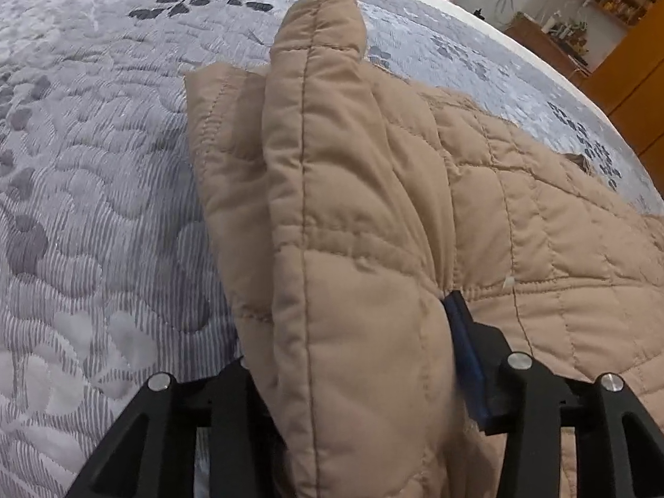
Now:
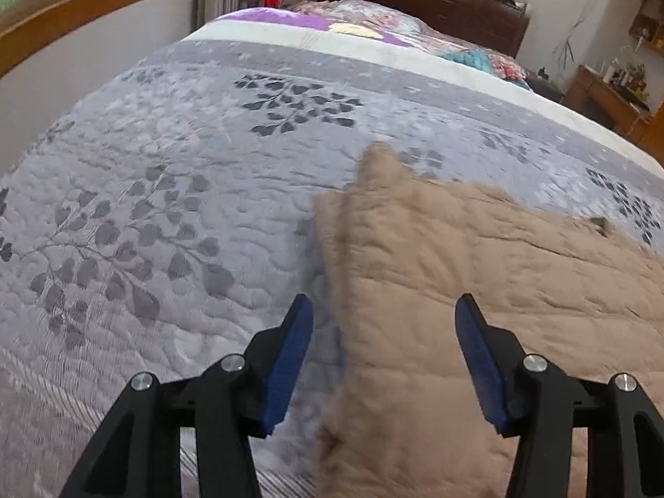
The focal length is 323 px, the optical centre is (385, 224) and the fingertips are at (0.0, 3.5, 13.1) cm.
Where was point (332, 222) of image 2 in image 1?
[220, 116]
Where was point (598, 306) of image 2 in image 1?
[618, 267]
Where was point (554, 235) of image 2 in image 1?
[557, 166]
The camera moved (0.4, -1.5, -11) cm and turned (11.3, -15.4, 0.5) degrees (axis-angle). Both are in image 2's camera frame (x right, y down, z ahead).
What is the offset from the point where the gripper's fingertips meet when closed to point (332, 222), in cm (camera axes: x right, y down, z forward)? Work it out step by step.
Match in image 1: (220, 116)
Lens distortion: too large to triangulate
Depth ≈ 21.4 cm
Right of the camera = (x − centre x) × depth ÷ focal length = (332 − 385) × 21.4 ÷ 323 = -3.5 cm
Down from the camera = (y − centre y) × depth ÷ focal length = (222 − 224) × 21.4 ÷ 323 = -0.1 cm
Offset = (right, down, depth) − fingertips = (-3.5, -0.1, 21.4) − (0.0, 3.5, 13.1) = (-3.5, -3.6, 8.3) cm
Between the fingers? no
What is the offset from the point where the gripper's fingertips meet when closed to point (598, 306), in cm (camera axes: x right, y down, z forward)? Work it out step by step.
Match in image 1: (618, 267)
Lens distortion: large, but it mostly cancels out here
With the camera's turn undone = (618, 267) rotated by (-11.3, 15.4, -0.5) degrees = (809, 356)
Disparity in x = 809 − 598 = 211 px
Pixels from centre = 809 − 385 = 424 px
Depth = (focal length × move right − pixels from centre × move ahead) ÷ disparity = (323 × 0.4 − 424 × (-11)) ÷ 211 = (129.2 − (-4664)) ÷ 211 = 4793.2 ÷ 211 = 22.7 cm
Right of the camera ≈ 18.4 cm
Down from the camera ≈ 7.1 cm
Offset = (right, down, depth) − fingertips = (18.4, 7.1, 22.7) − (0.0, 3.5, 13.1) = (18.4, 3.6, 9.6) cm
Between the fingers? no
